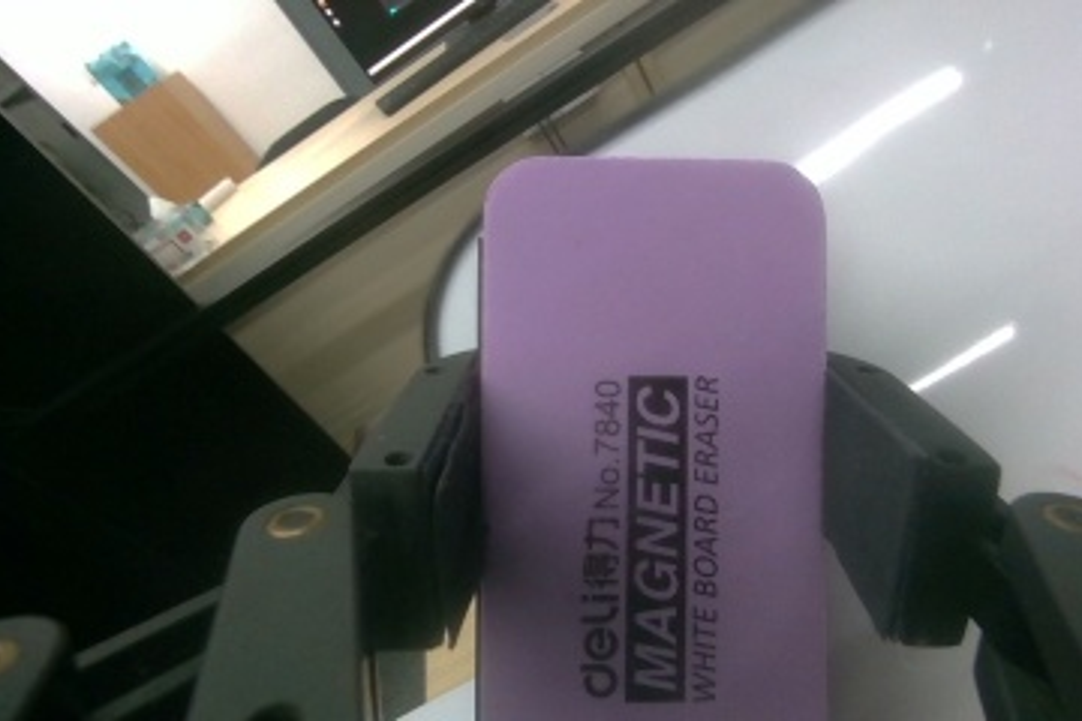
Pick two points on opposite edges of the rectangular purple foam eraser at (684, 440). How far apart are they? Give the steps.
Physical size ≈ 4.5 cm
Edge pixels: (485, 440), (819, 440)
Size in the image = 819 − 485 = 334 px
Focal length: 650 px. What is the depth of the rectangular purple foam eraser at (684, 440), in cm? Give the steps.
Depth = focal length × physical size / size in the image = 650 × 4.5 / 334 = 8.8 cm
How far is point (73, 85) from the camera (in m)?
3.764
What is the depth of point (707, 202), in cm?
8.4
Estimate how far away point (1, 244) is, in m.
0.869
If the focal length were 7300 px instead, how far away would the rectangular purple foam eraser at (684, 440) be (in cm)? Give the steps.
Depth = focal length × physical size / size in the image = 7300 × 4.5 / 334 = 98.4 cm
